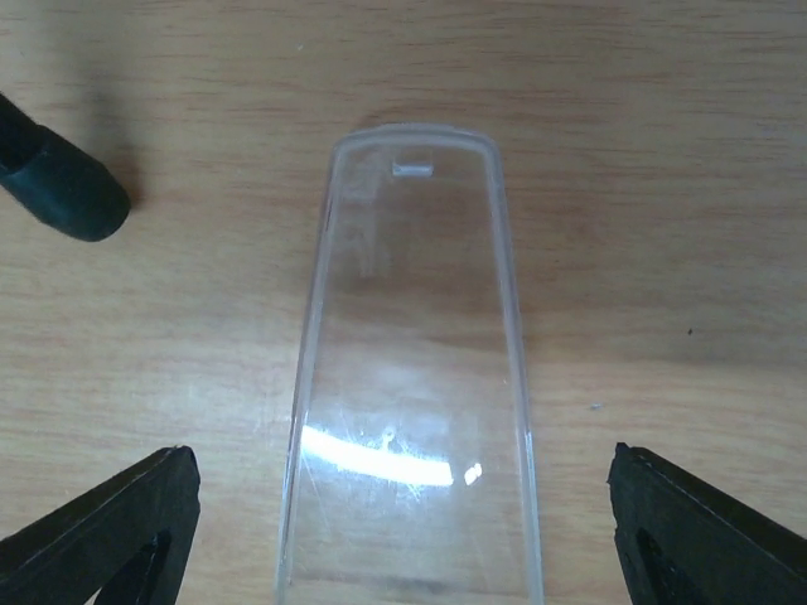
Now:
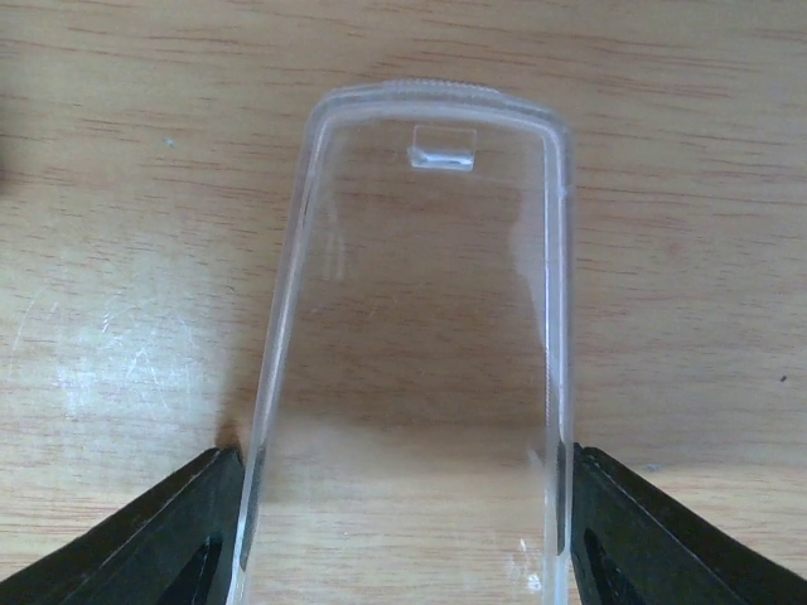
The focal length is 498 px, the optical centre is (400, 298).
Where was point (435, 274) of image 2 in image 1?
[412, 252]
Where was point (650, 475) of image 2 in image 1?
[592, 414]
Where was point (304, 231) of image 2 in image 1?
[323, 225]
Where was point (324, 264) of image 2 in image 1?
[337, 247]
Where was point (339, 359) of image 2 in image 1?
[349, 316]
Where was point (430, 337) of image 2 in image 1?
[411, 298]
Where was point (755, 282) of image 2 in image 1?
[652, 254]
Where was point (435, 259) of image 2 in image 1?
[411, 242]
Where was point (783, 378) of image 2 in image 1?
[690, 331]
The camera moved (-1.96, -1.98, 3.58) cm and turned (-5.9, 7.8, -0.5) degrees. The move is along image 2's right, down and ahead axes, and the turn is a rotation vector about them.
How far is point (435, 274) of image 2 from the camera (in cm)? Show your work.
Same point in image 1: (412, 252)
Lens distortion: small
Without the rotation = (412, 252) rotated by (5.9, -7.8, 0.5) degrees = (344, 199)
Shift in x = 344 - 435 = -91 px
Pixels from centre = 344 - 400 = -56 px
Depth = (focal length * move right - pixels from centre * move ahead) / shift = (498 * (-1.96) - (-56) * 3.58) / (-91) = (-976.08 - (-200.48)) / (-91) = -775.6 / (-91) = 8.5 cm
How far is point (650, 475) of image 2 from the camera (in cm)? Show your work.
Same point in image 1: (592, 414)
Lens distortion: small
Without the rotation = (592, 414) rotated by (5.9, -7.8, 0.5) degrees = (514, 359)
Shift in x = 514 - 650 = -136 px
Pixels from centre = 514 - 400 = 114 px
Depth = (focal length * move right - pixels from centre * move ahead) / shift = (498 * (-1.96) - 114 * 3.58) / (-136) = (-976.08 - 408.12) / (-136) = -1384.2 / (-136) = 10.2 cm
